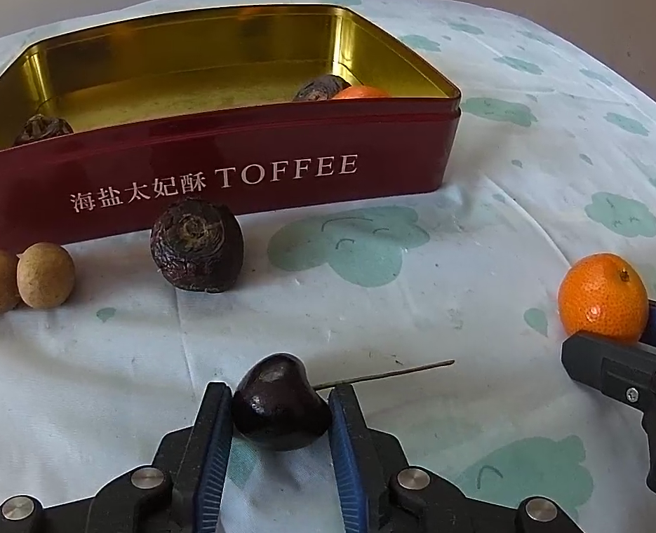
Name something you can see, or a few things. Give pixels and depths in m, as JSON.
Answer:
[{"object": "white tablecloth", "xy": [416, 300], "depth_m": 0.162}, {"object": "dark cherry", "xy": [279, 405], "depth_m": 0.106}, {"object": "red toffee tin", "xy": [205, 180], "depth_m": 0.167}, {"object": "dark wrinkled fruit", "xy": [196, 245], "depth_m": 0.145}]

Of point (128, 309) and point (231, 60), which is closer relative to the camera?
point (128, 309)

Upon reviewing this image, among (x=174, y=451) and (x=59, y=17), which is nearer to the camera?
(x=174, y=451)

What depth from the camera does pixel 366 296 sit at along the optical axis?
0.529ft

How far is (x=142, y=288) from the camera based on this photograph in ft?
0.498

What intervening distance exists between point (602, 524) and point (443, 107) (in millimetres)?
177

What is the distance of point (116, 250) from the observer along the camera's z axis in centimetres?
16.4

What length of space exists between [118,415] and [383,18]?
0.489 m

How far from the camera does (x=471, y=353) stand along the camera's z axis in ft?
0.486

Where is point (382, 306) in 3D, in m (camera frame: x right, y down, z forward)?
(0.020, 0.015, 0.158)

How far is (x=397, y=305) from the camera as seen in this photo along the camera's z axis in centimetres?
16.0

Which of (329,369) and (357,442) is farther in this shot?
(329,369)

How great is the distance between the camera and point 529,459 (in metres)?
0.122

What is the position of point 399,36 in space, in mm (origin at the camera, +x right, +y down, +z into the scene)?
(79, -236, 397)

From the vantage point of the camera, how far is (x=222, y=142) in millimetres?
157

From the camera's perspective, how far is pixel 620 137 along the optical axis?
1.037ft

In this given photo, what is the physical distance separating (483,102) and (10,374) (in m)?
0.339

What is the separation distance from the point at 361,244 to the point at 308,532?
114 mm
